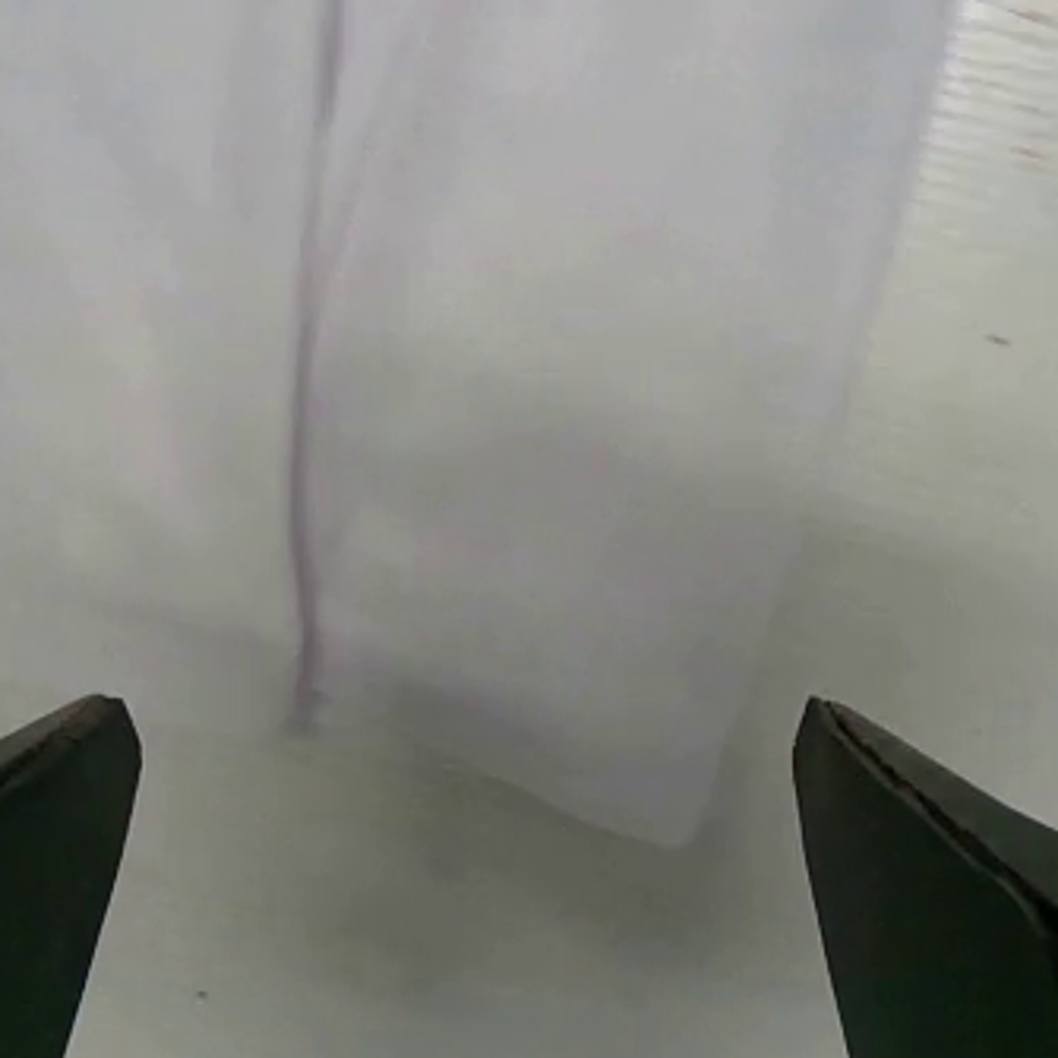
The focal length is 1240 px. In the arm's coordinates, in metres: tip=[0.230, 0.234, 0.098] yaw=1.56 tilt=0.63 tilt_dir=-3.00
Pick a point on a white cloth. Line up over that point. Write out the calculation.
White cloth: pixel (298, 260)
Where the gripper would land: (533, 557)
Offset right in the picture ≈ -0.044 m
Offset up in the picture ≈ 0.054 m
Picture right, in the arm's axes = (cos(yaw), sin(yaw)) = (cos(1.56), sin(1.56)) = (0.011, 1.000)
Picture up, in the arm's axes = (-sin(yaw), cos(yaw)) = (-1.000, 0.011)
Move = offset right * picture right + offset up * picture up = -0.044 * (0.011, 1.000) + 0.054 * (-1.000, 0.011) = (-0.054, -0.043) m
Goal = tip + move = (0.230, 0.234) + (-0.054, -0.043) = (0.176, 0.191) m
Distance to move = sqrt((-0.054)^2 + (-0.043)^2) = 0.069 m
Lined up before the move (within 0.02 m)? 0.069 >= 0.02, so no
